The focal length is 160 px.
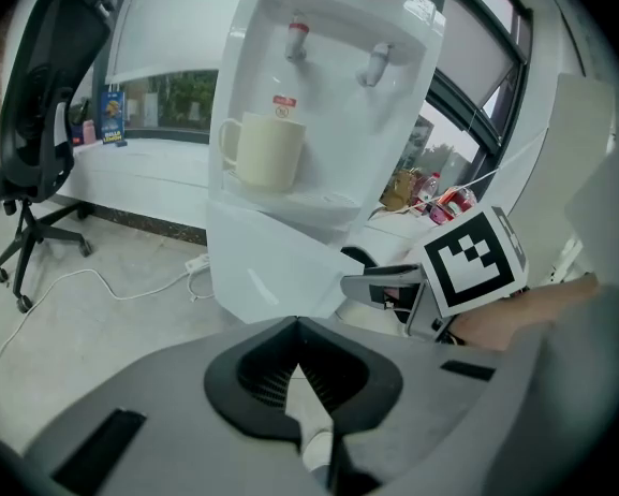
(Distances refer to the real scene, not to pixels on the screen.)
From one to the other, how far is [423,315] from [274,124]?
23.6 centimetres

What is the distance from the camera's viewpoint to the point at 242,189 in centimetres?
22.4

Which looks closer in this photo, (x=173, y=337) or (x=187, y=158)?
(x=173, y=337)

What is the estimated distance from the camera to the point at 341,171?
26.3cm

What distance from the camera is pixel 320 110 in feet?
0.654

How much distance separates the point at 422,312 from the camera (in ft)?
0.400

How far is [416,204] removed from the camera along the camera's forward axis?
65.9cm

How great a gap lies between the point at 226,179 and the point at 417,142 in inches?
54.80

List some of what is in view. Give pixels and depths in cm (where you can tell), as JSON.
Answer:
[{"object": "cream mug", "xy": [267, 150], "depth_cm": 16.6}, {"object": "dispenser", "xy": [320, 83]}, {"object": "drip tray", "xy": [326, 199], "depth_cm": 25.6}]

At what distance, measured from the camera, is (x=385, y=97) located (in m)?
0.183

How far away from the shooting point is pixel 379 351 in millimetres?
66

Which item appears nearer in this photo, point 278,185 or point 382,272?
point 278,185

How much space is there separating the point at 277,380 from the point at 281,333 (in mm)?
32

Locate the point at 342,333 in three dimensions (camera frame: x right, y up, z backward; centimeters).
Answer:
(1.9, -4.8, -8.5)

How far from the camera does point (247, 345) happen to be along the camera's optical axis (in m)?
0.069

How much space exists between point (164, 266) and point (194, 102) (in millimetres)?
825

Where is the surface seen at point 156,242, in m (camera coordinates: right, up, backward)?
(-0.690, 0.017, -0.555)

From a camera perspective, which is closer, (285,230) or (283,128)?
(283,128)
